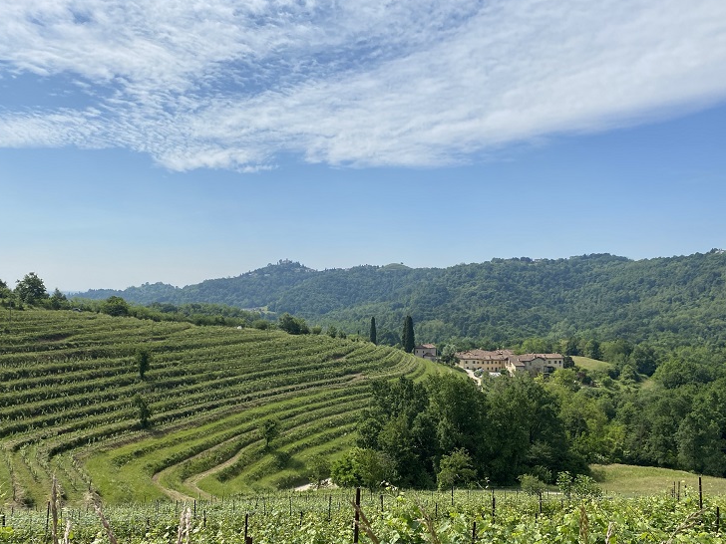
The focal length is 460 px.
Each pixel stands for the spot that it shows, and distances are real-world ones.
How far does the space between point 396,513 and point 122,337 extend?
67315 millimetres

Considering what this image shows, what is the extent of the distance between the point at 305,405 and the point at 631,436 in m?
39.4

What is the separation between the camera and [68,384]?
159ft

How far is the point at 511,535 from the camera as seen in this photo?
747cm

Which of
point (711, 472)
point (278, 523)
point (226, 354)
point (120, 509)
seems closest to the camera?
point (278, 523)

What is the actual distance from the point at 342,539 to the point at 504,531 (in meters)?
3.07

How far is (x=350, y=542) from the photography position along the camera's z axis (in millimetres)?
8215

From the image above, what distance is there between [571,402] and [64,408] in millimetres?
65597

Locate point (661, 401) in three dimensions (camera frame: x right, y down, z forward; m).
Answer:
(37.14, 16.14, 56.56)

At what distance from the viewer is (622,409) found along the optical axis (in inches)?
2608

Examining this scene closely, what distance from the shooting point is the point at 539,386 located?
42.6 meters

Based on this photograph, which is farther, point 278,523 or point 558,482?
point 558,482

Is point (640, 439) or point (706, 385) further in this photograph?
point (706, 385)

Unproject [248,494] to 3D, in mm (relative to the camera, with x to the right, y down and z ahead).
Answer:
(-8539, 16699, 33760)

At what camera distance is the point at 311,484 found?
3813cm

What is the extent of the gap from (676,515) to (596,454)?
4334 cm

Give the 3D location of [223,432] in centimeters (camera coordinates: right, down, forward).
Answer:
(-1398, 1624, 4547)

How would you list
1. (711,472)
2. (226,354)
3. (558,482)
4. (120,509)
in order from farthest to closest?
(226,354) > (711,472) > (558,482) > (120,509)

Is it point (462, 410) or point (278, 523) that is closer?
point (278, 523)

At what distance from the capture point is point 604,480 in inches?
1527

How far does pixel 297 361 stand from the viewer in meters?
70.8

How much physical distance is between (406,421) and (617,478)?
64.3 feet

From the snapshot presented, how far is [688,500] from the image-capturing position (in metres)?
10.6
